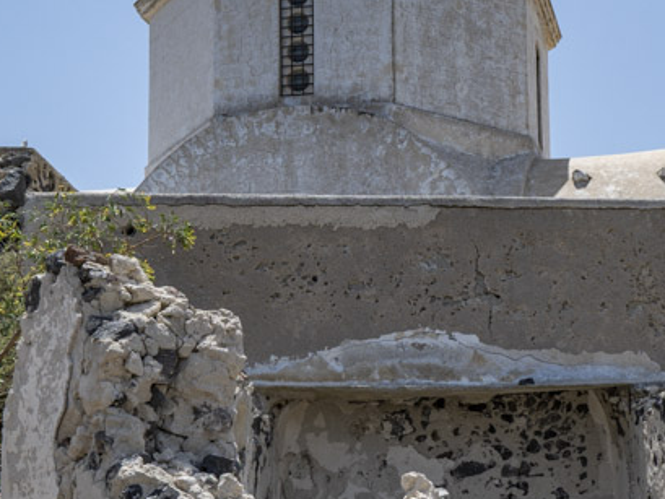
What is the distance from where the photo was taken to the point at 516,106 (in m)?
17.9

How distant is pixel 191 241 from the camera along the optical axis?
9926mm

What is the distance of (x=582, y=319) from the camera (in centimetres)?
1132

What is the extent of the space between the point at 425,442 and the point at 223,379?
660 cm

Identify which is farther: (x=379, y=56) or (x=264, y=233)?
(x=379, y=56)

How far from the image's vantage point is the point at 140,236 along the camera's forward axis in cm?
1131

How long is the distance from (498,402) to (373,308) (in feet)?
5.26

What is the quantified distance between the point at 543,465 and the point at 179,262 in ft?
11.8

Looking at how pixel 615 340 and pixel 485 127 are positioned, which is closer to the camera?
pixel 615 340

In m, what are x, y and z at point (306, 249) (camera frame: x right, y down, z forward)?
(-0.21, 0.00, 11.43)

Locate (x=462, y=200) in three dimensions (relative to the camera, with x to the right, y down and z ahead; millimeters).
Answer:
(1084, -409, 11430)

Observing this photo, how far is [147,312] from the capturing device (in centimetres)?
566

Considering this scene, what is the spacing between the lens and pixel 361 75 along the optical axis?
677 inches

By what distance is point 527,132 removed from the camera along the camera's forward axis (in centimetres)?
1794

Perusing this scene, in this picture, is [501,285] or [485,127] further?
[485,127]

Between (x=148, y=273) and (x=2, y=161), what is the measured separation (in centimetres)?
747

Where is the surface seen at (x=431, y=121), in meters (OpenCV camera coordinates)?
(1.24, -1.61, 17.17)

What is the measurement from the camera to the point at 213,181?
17.1 m

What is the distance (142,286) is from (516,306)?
19.7 feet

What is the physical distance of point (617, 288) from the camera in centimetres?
1137

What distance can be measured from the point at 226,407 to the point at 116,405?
0.47m
